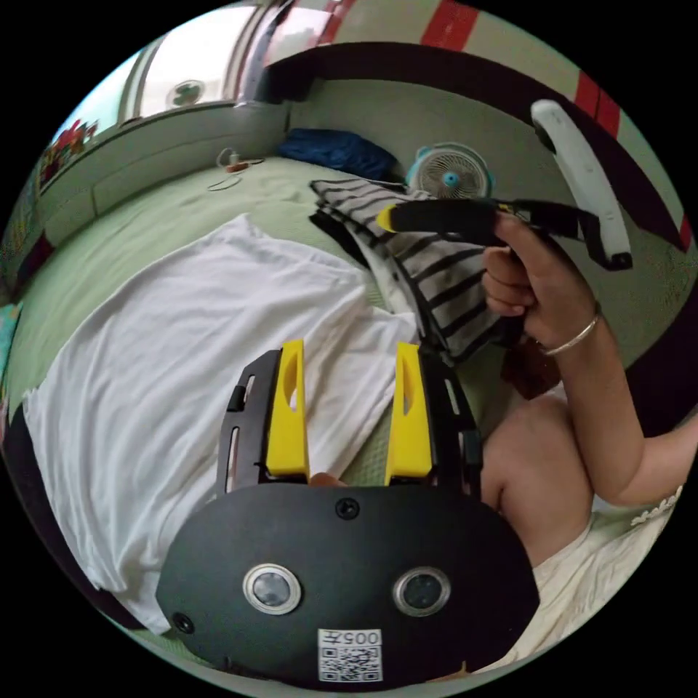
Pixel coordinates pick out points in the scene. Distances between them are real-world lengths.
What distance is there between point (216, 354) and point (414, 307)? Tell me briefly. The distance of point (216, 354) from point (414, 307) is about 26.2 centimeters.
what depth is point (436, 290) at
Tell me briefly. Point (436, 290) appears at a camera distance of 23.7 centimeters.
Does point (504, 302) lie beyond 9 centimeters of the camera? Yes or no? Yes
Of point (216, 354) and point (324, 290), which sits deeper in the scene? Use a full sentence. Depth comparison of point (216, 354) and point (324, 290): the farther is point (324, 290).
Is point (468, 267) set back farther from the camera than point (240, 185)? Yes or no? No
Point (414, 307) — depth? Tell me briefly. In camera coordinates, point (414, 307) has a depth of 26.6 centimeters.
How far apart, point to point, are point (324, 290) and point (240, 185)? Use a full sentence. Measured in 3D, the distance from point (324, 290) to point (240, 185) is 74.1 centimeters.
